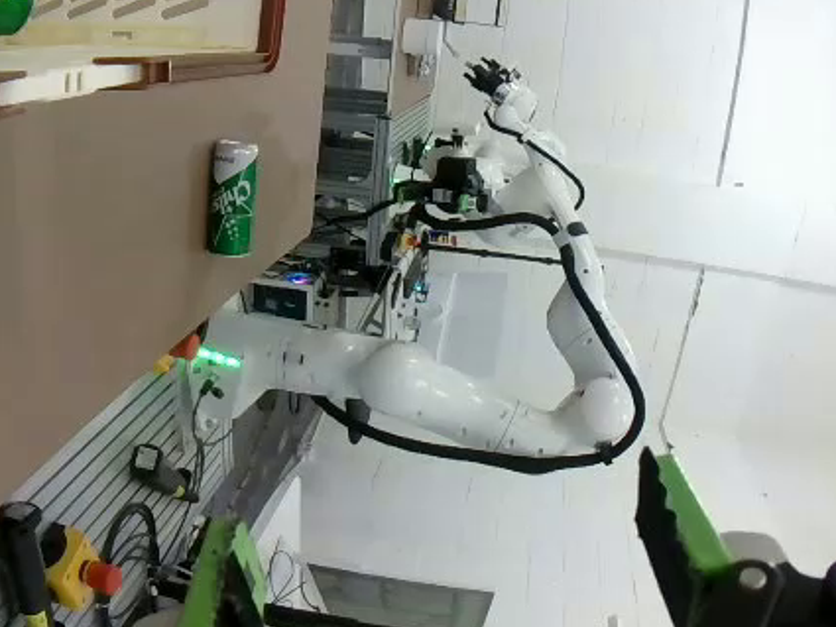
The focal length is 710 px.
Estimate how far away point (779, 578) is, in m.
0.093
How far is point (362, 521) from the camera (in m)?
4.030
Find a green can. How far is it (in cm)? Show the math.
Location: (233, 195)
Edges: (230, 256), (235, 142)
Span in pixels = √((235 − 230)² + (256 − 142)²) = 114 px
Physical span ≈ 13.3 cm
Distance from the camera = focal length × physical span / span in pixels = 710 × 13.3 / 114 = 82.8 cm
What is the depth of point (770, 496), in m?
4.039
